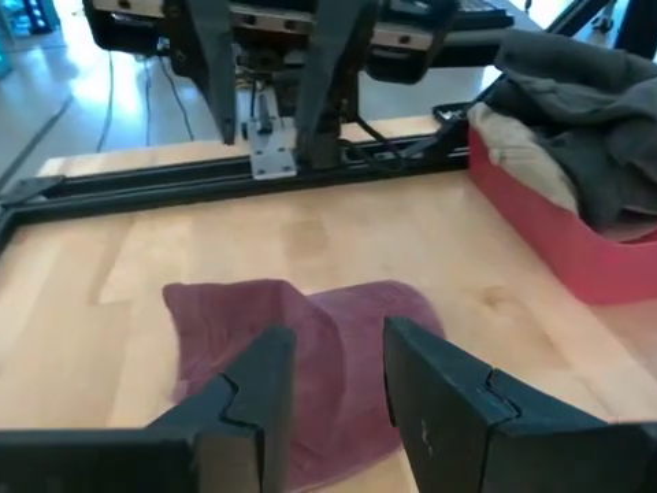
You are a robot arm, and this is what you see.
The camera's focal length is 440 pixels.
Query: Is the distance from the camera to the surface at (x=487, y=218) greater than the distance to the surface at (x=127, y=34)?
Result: yes
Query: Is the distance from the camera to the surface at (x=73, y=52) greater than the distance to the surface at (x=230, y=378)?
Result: yes
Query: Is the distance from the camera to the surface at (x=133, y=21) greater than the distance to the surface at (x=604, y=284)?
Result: no
